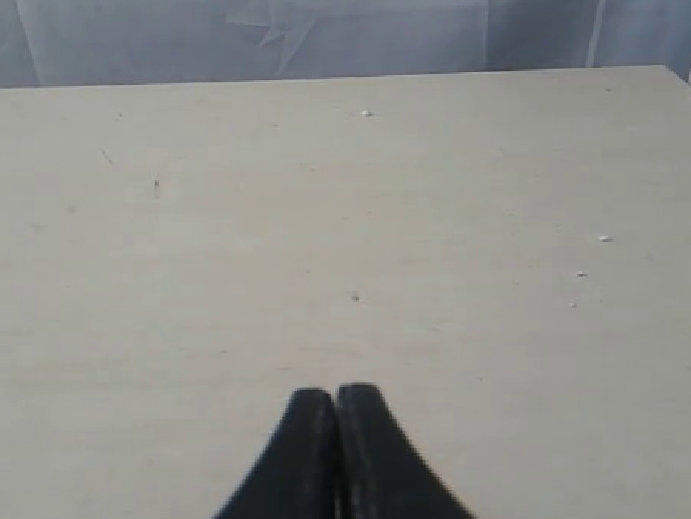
**Question:** For this photo, is pixel <399, 322> or pixel <650, 231> closer to the camera?
**Answer:** Pixel <399, 322> is nearer the lens.

**Question:** how far pixel <439, 322> from pixel <657, 515>
Answer in m. A rough figure will do.
**Answer:** I'd say 0.14 metres.

**Question:** Find the depth of pixel <168, 325>. Answer in m. A rough figure will do.
**Answer:** The camera is 0.40 metres from pixel <168, 325>.

**Question:** pixel <439, 322> or pixel <88, 438> nearer to camera
**Answer:** Pixel <88, 438> is in front.

